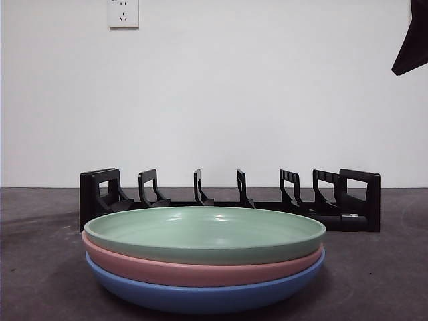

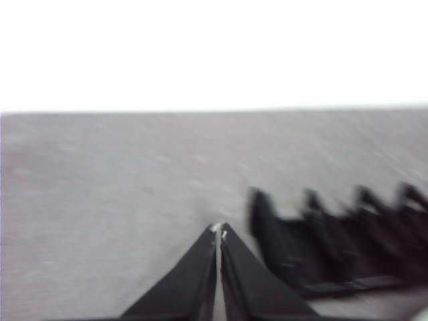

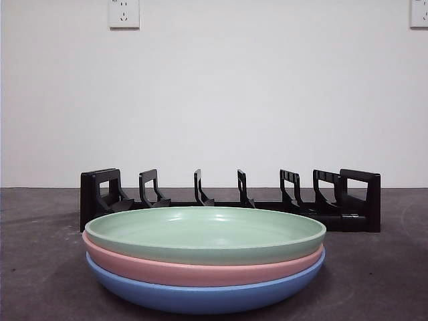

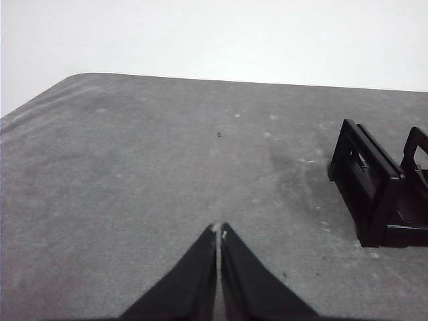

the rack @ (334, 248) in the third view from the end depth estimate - 35 centimetres
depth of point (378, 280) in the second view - 36 centimetres
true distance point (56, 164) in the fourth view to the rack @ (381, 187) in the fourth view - 36 centimetres
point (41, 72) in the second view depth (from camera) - 64 centimetres
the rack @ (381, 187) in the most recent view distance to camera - 26 centimetres
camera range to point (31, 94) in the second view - 66 centimetres
